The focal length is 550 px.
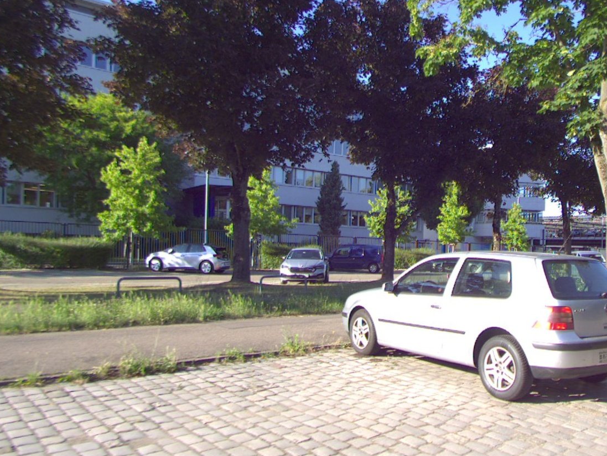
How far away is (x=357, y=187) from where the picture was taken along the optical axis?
199 feet

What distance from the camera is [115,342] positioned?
7.47m

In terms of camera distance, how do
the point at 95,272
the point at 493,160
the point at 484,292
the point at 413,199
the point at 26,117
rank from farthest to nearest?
the point at 95,272 > the point at 493,160 > the point at 413,199 > the point at 26,117 > the point at 484,292

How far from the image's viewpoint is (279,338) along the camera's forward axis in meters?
7.96

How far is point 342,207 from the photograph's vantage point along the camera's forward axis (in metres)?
53.5

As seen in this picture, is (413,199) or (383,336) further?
(413,199)

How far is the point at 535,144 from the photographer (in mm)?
22742

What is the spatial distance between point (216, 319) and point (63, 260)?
22266mm

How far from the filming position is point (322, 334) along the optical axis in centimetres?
821

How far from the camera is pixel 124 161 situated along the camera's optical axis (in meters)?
30.7

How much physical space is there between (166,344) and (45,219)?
4148 cm

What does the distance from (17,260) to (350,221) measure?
36662mm

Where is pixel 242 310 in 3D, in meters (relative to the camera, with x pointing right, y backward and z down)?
(-1.08, -10.17, 1.44)

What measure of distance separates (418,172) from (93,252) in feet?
62.2

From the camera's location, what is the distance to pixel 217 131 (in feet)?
52.9

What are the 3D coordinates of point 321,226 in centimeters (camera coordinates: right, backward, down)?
(187, -5411, -15)

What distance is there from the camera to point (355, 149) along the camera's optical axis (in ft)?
76.5

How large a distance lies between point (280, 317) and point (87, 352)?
380 centimetres

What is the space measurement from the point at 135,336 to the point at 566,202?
2519 cm

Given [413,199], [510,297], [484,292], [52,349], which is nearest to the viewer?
[510,297]

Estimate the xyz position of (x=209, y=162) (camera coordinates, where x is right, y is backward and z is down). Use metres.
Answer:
(-3.12, -19.60, -2.14)

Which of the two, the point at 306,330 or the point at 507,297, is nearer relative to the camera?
the point at 507,297

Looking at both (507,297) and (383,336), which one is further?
(383,336)
